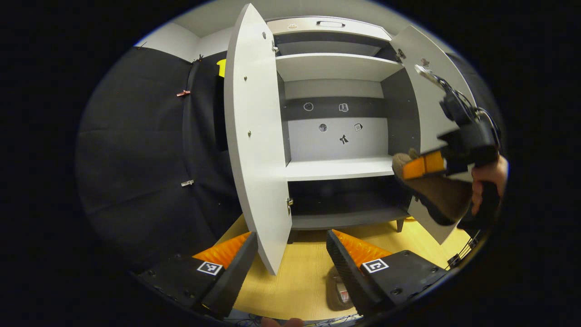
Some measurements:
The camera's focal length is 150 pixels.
> For this photo, is pixel 258,87 or pixel 349,174 closer to the camera?
pixel 258,87
> For this photo, is pixel 230,244 or pixel 223,237 closer to the camera?
pixel 230,244
> For this photo, is pixel 212,147 or pixel 263,95 closer to the camera?
pixel 263,95
